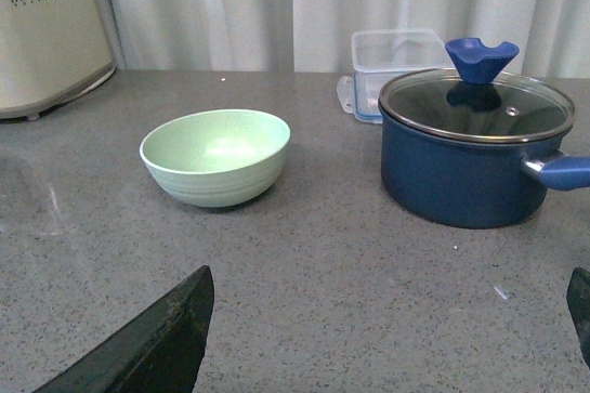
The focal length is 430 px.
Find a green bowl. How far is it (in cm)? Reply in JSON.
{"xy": [214, 158], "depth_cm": 44.6}
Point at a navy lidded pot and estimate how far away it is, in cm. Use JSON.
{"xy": [471, 160], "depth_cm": 32.6}
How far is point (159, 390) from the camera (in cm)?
7.6
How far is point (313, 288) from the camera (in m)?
0.31
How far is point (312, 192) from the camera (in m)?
0.42
